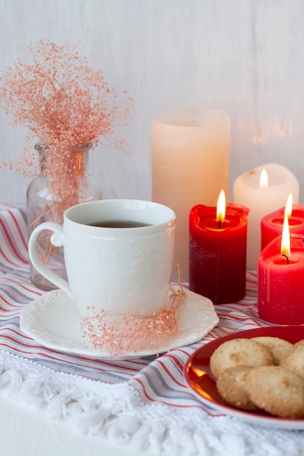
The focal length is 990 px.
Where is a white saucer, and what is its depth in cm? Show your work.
Position in the image: (68, 333)
Opposite edges: (20, 325), (216, 323)
Span in pixels = sqrt((216 - 20)**2 + (325 - 323)**2) = 196 px
True span ~ 15.7 cm
Distance from the camera = focal length * true span / span in pixels = 990 * 15.7 / 196 = 79.3 cm
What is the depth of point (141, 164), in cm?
106.3
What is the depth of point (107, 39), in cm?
102.6
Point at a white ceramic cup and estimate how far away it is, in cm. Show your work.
Position in the image: (113, 255)
Opposite edges: (28, 249), (173, 259)
Span in pixels = sqrt((173 - 28)**2 + (259 - 249)**2) = 145 px
True span ~ 11.1 cm
Distance from the camera = focal length * true span / span in pixels = 990 * 11.1 / 145 = 75.8 cm
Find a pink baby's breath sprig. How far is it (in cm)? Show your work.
Position in the image: (133, 328)
Opposite edges: (84, 340), (177, 316)
Span in pixels = sqrt((177 - 84)**2 + (340 - 316)**2) = 96 px
True span ~ 7.3 cm
Distance from the camera = focal length * true span / span in pixels = 990 * 7.3 / 96 = 75.3 cm
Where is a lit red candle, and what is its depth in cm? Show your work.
Position in the image: (218, 250)
Opposite edges: (218, 303), (221, 192)
Span in pixels = sqrt((221 - 218)**2 + (303 - 192)**2) = 111 px
True span ~ 9.6 cm
Distance from the camera = focal length * true span / span in pixels = 990 * 9.6 / 111 = 85.6 cm
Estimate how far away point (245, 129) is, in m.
1.021
